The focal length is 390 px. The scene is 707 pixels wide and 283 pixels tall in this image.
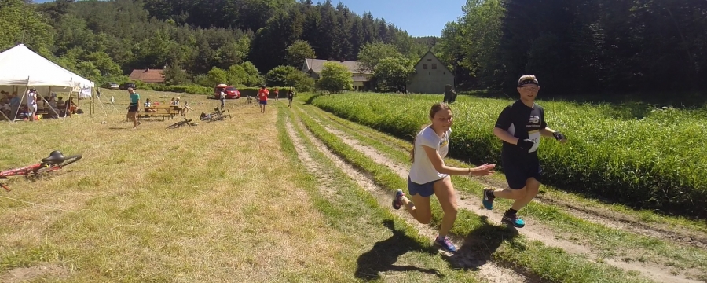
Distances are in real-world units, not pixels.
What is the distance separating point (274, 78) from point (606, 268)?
69.0 m

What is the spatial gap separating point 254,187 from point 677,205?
5.97 meters

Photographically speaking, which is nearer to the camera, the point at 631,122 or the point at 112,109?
the point at 631,122

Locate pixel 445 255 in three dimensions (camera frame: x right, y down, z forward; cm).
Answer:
(93, 116, 394)

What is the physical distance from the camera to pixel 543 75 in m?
36.8

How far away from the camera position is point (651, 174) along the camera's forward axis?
563 cm

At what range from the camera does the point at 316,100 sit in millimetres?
36125

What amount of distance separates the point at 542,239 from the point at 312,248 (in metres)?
2.53

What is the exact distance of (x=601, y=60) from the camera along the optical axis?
34000 mm

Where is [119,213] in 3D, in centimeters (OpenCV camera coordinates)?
(-281, 86, 465)

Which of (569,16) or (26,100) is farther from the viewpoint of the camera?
(569,16)

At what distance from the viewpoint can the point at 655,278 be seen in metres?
3.38

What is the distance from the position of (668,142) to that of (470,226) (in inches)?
183

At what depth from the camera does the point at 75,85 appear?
1802 centimetres

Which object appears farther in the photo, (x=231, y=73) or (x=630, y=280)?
(x=231, y=73)

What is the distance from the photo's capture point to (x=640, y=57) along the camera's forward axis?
2906 centimetres

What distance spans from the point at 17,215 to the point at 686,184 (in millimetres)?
8426

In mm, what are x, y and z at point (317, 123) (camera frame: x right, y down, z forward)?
(-1564, -773, 16984)

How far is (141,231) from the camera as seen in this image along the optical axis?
4086mm

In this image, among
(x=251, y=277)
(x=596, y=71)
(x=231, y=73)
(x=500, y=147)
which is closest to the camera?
(x=251, y=277)

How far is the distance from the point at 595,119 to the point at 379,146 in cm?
568

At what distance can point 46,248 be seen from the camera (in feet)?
11.7

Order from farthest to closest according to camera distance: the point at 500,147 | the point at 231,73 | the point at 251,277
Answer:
the point at 231,73 > the point at 500,147 > the point at 251,277
